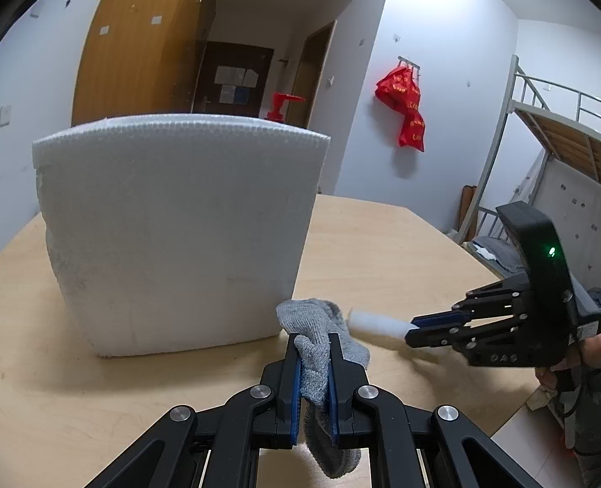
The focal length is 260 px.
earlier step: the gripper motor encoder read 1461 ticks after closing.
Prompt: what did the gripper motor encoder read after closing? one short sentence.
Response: it read 1461 ticks.

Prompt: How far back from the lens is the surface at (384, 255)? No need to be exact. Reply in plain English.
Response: About 41 centimeters.

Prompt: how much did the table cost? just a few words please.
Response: can't tell from the photo

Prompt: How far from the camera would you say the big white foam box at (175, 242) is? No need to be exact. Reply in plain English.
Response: I'd say 13 centimeters.

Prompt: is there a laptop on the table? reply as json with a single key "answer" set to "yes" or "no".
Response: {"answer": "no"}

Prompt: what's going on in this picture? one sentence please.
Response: a black gripper holds a grey cloth item over a light wooden table with a big white foam block on it, while another black gripper reaches in from the right near a white cylindrical object.

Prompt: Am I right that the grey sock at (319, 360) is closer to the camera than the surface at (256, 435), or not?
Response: No

